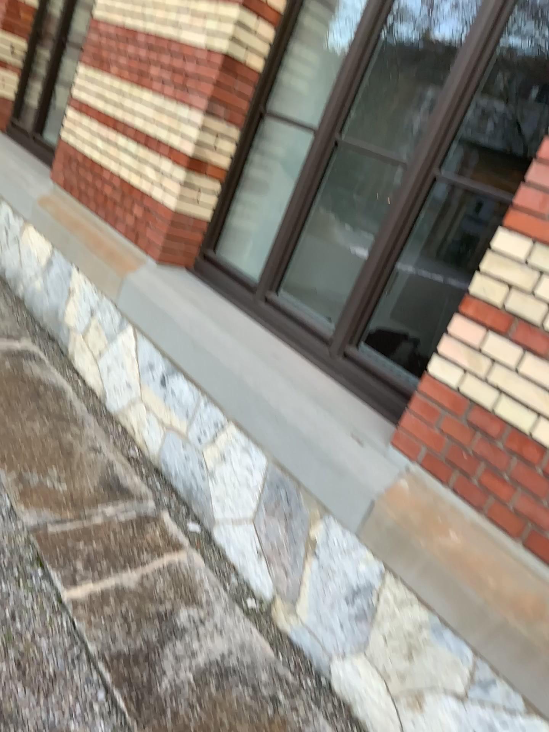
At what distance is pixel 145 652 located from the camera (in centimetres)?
197

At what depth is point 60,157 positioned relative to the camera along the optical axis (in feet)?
13.7

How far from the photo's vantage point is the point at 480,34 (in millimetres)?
2186

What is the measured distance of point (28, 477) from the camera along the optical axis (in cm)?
252

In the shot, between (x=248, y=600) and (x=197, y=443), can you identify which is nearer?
(x=248, y=600)

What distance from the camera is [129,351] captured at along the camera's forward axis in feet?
10.5

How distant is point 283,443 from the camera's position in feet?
7.67

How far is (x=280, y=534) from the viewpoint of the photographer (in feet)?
7.65

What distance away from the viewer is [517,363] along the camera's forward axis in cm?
180

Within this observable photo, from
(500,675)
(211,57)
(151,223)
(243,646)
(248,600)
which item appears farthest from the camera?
(151,223)

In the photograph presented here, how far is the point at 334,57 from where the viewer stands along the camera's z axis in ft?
10.9

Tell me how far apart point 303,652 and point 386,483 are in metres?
0.70

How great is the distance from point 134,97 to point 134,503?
2.28 m

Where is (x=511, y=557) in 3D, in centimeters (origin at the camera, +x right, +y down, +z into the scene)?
(69, 58, 176)

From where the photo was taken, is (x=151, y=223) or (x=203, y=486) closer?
(x=203, y=486)

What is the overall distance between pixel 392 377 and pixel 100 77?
275 cm

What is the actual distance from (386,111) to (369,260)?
2.63 meters

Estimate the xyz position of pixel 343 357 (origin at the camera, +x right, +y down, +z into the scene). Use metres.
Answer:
(0.30, 0.00, 2.61)

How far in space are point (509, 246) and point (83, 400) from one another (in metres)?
2.35

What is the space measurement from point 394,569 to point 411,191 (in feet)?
4.59

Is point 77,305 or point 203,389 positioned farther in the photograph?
point 77,305

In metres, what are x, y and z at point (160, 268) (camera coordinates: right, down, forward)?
(-0.61, -0.48, 3.26)

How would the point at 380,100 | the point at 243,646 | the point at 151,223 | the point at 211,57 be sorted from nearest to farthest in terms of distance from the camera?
the point at 243,646, the point at 211,57, the point at 151,223, the point at 380,100
